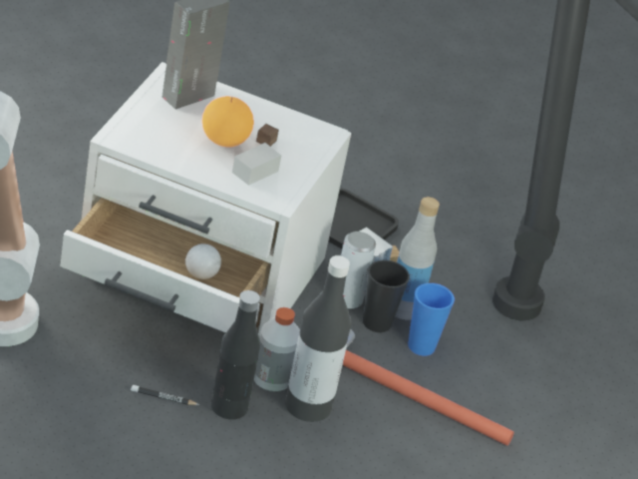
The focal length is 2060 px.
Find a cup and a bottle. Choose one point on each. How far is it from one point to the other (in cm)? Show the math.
Cup: at (429, 317), depth: about 337.6 cm
Bottle: at (320, 348), depth: about 317.4 cm
Gap in the image plane: about 18.3 cm
Depth gap = 337.6 - 317.4 = 20.2 cm
Total distance = sqrt(gap in the image plane^2 + depth gap^2) = sqrt(18.3^2 + 20.2^2) = 27.3 cm
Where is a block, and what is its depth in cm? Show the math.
Position in the image: (256, 164)
Edges: (234, 174), (278, 154)
Size in the image = sqrt((278 - 234)^2 + (174 - 154)^2) = 48 px
Physical size: about 7.8 cm
Depth = focal length * physical size / size in the image = 2060 * 7.8 / 48 = 334.8 cm
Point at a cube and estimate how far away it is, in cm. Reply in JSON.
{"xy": [267, 135], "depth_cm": 334.1}
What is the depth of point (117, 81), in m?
3.904
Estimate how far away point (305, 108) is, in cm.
393.6
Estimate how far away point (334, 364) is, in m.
3.203
